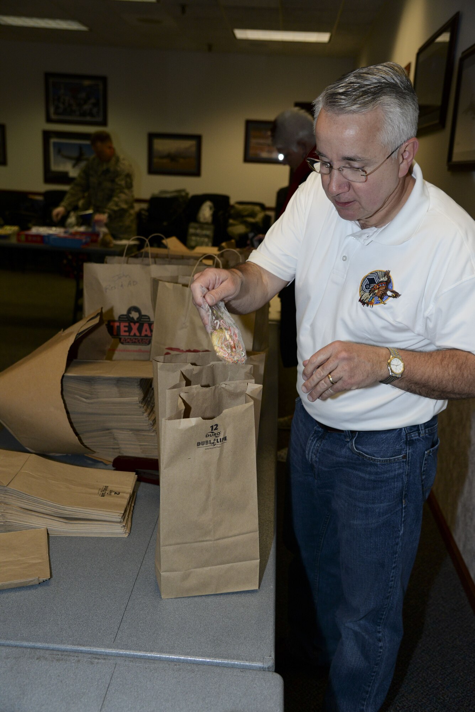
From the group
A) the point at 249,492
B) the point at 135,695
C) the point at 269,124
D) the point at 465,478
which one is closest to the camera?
the point at 135,695

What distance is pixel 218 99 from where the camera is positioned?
29.7 ft

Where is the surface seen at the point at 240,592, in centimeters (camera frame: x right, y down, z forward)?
(1, 42, 101)

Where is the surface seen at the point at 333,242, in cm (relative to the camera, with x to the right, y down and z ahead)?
(21, -24, 121)

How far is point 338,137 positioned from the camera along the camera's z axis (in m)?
1.01

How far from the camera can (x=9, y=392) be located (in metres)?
1.32

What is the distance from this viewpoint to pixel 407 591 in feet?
7.23

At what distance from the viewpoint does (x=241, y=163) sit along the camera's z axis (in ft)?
30.3

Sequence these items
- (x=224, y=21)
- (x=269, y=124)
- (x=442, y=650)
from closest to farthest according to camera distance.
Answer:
(x=442, y=650)
(x=224, y=21)
(x=269, y=124)

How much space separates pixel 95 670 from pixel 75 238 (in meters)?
4.00

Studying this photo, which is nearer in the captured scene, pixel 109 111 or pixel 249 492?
pixel 249 492

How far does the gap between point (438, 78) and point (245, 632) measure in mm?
3273

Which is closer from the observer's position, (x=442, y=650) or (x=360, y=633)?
(x=360, y=633)

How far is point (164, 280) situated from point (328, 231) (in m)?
0.66

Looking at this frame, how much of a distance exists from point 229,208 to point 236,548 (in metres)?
8.21

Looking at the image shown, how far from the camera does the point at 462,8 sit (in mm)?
2822

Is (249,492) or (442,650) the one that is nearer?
(249,492)

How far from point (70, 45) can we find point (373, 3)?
5.35 metres

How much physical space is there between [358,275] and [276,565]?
4.93ft

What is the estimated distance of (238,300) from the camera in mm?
1314

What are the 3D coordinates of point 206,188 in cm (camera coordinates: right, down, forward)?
(-52, -277, 936)

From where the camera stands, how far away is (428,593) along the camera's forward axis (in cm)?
217

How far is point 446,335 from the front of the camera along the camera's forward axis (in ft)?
3.41
